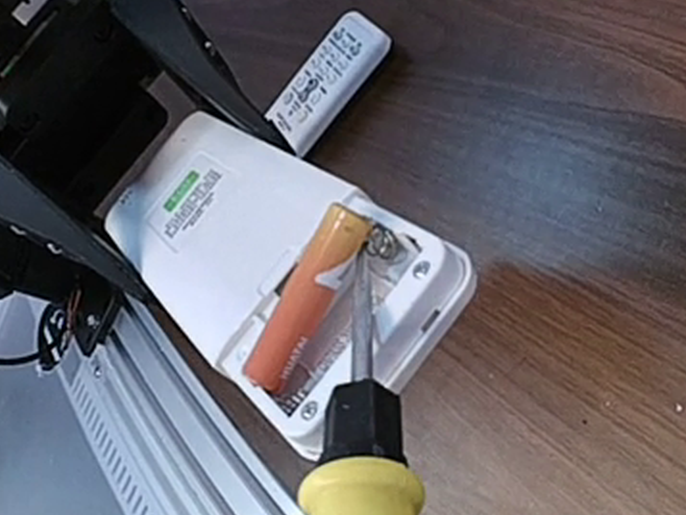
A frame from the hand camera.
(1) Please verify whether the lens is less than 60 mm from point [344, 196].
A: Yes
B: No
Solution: B: No
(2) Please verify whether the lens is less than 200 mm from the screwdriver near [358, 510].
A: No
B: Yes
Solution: B: Yes
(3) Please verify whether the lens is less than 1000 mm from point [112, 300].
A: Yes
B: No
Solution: A: Yes
